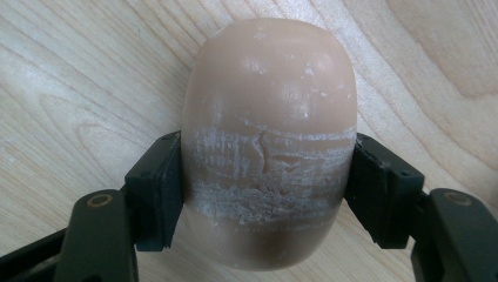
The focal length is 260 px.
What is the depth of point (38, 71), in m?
0.090
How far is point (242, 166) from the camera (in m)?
0.068
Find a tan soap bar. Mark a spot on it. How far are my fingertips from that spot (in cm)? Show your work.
Where the fingertips would meet: at (268, 155), depth ≈ 11.2 cm
Tan soap bar: at (270, 141), depth ≈ 6.5 cm
Ahead = object depth − fingertip depth = 6.5 − 11.2 = -4.7 cm
Right of the fingertips ≈ -0.3 cm
Down from the fingertips ≈ -0.6 cm
Distance = √(ahead² + right² + down²) = √((-4.7)² + (-0.3)² + (-0.6)²) = 4.7 cm
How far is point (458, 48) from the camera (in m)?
0.095
